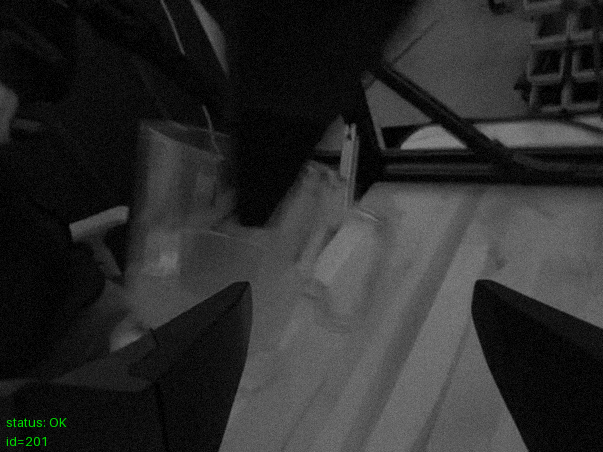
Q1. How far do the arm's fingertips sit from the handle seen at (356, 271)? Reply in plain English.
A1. Approximately 0.410 meters.

